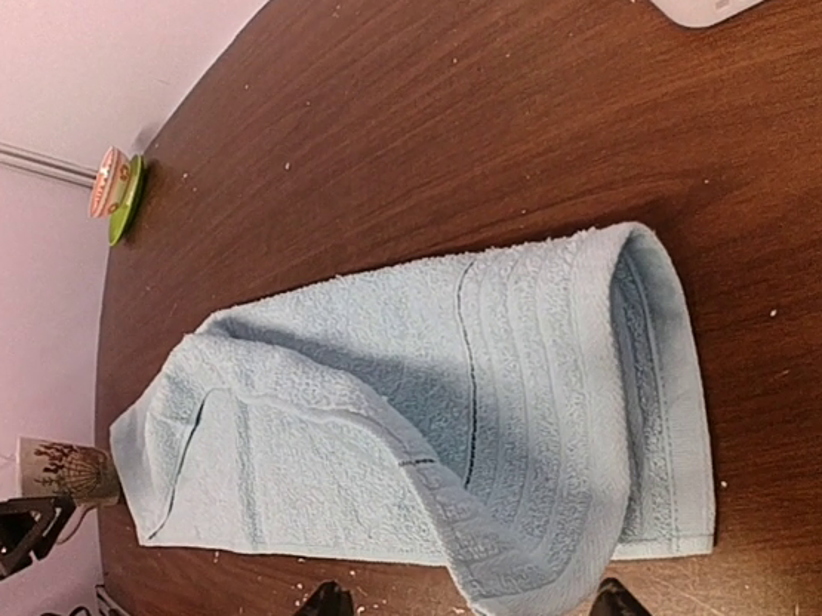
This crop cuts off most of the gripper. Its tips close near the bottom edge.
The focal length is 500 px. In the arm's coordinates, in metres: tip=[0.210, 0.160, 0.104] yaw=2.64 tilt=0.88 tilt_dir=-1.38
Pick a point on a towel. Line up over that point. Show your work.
Towel: at (488, 415)
Going straight down, the gripper lands at: (614, 539)
Offset right in the picture ≈ -0.056 m
Offset up in the picture ≈ 0.047 m
Picture right, in the arm's axes = (cos(yaw), sin(yaw)) = (cos(2.64), sin(2.64)) = (-0.877, 0.481)
Picture up, in the arm's axes = (-sin(yaw), cos(yaw)) = (-0.481, -0.877)
Move = offset right × picture right + offset up × picture up = -0.056 × (-0.877, 0.481) + 0.047 × (-0.481, -0.877) = (0.027, -0.068) m
Goal = tip + move = (0.210, 0.160) + (0.027, -0.068) = (0.237, 0.092) m
Length of the move = √(0.027² + (-0.068)²) = 0.073 m
Lined up already (within 0.02 m)? 0.073 ≥ 0.02, so no
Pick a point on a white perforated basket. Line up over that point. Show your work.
White perforated basket: at (695, 6)
Going straight down, the gripper lands at: (614, 539)
Offset right in the picture ≈ 0.062 m
Offset up in the picture ≈ 0.201 m
Picture right, in the arm's axes = (cos(yaw), sin(yaw)) = (cos(2.64), sin(2.64)) = (-0.877, 0.481)
Picture up, in the arm's axes = (-sin(yaw), cos(yaw)) = (-0.481, -0.877)
Move = offset right × picture right + offset up × picture up = 0.062 × (-0.877, 0.481) + 0.201 × (-0.481, -0.877) = (-0.151, -0.146) m
Goal = tip + move = (0.210, 0.160) + (-0.151, -0.146) = (0.059, 0.014) m
Length of the move = √((-0.151)² + (-0.146)²) = 0.210 m
Lined up already (within 0.02 m)? 0.210 ≥ 0.02, so no
